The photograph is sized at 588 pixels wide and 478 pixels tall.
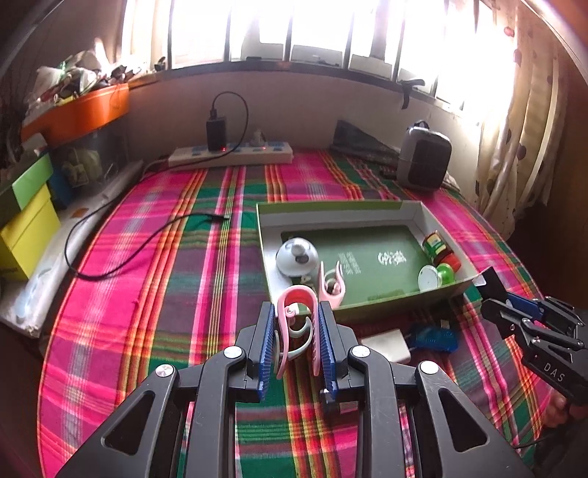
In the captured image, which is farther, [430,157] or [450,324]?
[430,157]

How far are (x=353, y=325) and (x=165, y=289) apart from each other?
187mm

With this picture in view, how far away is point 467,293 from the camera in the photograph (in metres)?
0.23

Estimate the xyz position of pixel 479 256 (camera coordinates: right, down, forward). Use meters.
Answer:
(0.312, 0.010, 0.288)

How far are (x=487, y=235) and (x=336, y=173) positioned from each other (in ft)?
1.15

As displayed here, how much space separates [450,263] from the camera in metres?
0.23

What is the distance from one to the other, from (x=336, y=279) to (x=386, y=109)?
0.51m

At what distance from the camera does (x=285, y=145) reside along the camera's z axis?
0.46 meters

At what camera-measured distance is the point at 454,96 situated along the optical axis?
1.464 feet

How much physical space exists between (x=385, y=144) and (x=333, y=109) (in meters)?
0.15

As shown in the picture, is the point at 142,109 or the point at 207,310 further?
the point at 142,109

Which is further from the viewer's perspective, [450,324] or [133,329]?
[450,324]

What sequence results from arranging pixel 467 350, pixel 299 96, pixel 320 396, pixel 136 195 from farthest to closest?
pixel 299 96 → pixel 136 195 → pixel 467 350 → pixel 320 396

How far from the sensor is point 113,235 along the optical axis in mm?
248

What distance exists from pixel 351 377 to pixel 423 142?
0.44 meters

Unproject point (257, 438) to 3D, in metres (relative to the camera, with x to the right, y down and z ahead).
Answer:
(-0.026, 0.133, 0.119)

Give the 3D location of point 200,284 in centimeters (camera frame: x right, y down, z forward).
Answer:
(-9.4, 3.4, 21.3)

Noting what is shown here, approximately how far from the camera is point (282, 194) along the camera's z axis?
1.127ft

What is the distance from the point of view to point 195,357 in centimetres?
15.9

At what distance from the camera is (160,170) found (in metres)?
0.40

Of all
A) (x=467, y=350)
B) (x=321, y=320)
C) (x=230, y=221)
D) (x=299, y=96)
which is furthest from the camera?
(x=299, y=96)

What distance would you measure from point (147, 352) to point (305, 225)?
231 millimetres

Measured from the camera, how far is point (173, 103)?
0.40 m
